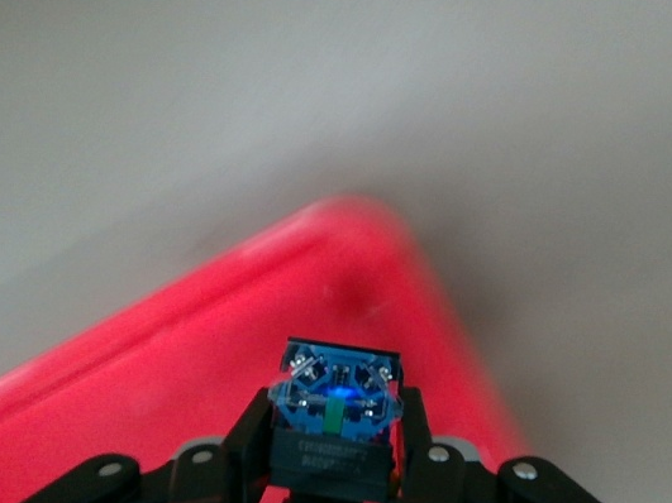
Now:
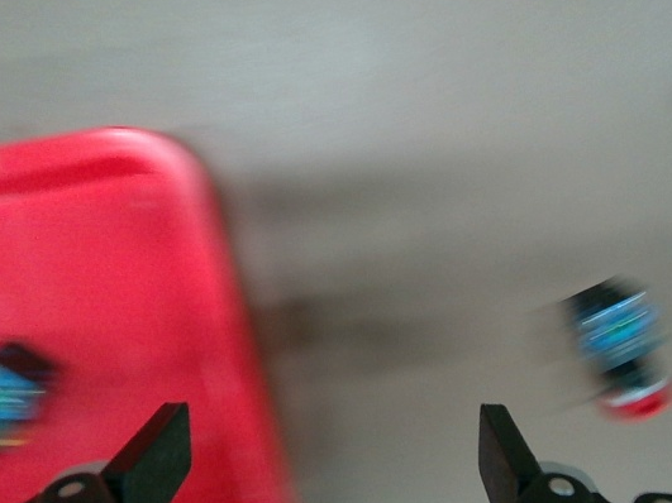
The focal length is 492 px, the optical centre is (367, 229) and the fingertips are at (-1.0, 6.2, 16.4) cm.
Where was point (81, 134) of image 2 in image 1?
[283, 224]
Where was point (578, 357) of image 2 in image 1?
out of view
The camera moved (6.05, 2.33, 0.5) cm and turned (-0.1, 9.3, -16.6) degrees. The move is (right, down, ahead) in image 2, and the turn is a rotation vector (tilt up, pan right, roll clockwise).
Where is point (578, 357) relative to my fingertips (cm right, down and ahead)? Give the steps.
In image 1: out of view, so can't triangulate
Depth by eye ~ 30.8 cm
Right of the camera ~ 13.4 cm
Down from the camera ~ 8.1 cm
Offset = (right, down, depth) - fingertips = (13.4, 8.1, 30.8) - (-1.0, 6.2, 16.4) = (14.4, 1.9, 14.4) cm
Would the fingertips close on that exact spot? no
